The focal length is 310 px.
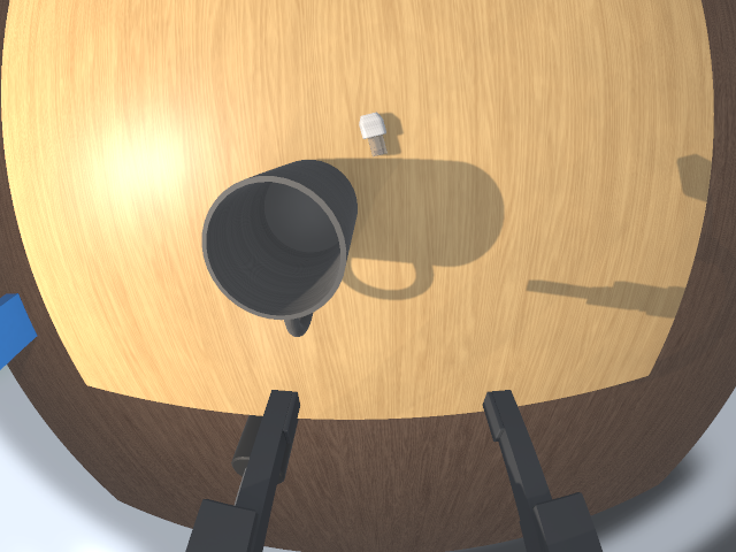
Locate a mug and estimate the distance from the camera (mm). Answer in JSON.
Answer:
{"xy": [282, 240], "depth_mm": 265}

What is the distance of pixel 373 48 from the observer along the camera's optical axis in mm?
199

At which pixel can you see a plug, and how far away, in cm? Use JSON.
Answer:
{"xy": [374, 132], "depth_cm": 21.6}

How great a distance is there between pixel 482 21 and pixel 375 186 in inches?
6.75

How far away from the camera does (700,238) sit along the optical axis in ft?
3.541

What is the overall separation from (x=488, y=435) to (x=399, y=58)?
2.000 metres

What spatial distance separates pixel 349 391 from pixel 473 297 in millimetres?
175

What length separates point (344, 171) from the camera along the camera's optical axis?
243 mm

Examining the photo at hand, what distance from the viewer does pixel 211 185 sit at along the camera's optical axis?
0.813 feet

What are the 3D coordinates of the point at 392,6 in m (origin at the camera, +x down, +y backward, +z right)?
(-0.211, -0.182, 0.019)

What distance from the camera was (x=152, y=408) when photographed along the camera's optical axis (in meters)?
1.706

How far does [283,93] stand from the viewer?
0.215m

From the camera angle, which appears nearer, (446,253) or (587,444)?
(446,253)

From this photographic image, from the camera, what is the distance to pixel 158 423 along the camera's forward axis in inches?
70.15

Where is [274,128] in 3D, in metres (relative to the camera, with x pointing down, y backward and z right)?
(-0.120, -0.228, -0.076)

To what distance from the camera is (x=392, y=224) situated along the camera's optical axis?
26.1 cm

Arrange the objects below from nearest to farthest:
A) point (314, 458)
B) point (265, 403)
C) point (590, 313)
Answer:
1. point (590, 313)
2. point (265, 403)
3. point (314, 458)

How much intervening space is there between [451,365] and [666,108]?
38.0 centimetres

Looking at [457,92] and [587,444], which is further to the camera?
[587,444]
